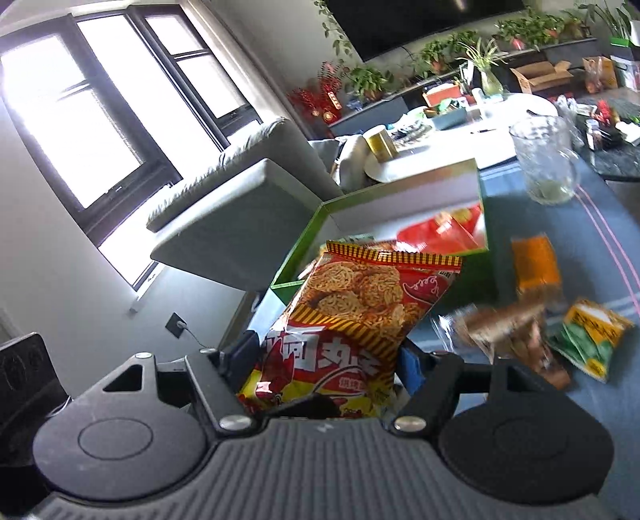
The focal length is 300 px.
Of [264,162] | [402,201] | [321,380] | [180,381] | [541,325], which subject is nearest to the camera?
[180,381]

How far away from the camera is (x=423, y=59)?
5.585 feet

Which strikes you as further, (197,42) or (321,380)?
(197,42)

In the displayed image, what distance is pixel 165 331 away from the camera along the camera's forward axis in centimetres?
102.8

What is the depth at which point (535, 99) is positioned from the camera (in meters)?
0.695

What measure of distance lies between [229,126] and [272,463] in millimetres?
2085

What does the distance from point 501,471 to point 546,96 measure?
2.169 metres

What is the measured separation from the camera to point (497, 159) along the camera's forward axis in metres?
0.576

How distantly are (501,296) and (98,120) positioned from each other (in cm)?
163.3

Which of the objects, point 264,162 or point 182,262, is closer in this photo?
point 264,162

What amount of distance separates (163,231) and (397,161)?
727 millimetres

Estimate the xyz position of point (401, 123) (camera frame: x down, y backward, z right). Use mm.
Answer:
(-549, -1020, 298)

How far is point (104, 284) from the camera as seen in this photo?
33.39 inches

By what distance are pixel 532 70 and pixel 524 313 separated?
2198 mm

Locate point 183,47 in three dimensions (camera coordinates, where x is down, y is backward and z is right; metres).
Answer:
(-1.618, -1.564, -1.037)

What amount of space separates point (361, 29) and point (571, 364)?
2.413 meters

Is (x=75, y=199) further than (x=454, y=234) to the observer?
Yes

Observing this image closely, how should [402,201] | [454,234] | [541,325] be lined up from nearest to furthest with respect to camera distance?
[541,325] < [454,234] < [402,201]

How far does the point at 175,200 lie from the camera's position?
0.712 meters

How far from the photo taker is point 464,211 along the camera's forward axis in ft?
0.951

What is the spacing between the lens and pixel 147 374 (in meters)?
0.065

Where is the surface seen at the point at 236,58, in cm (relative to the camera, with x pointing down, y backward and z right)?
(-153.0, -173.2, -64.7)

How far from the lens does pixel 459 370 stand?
0.079 meters
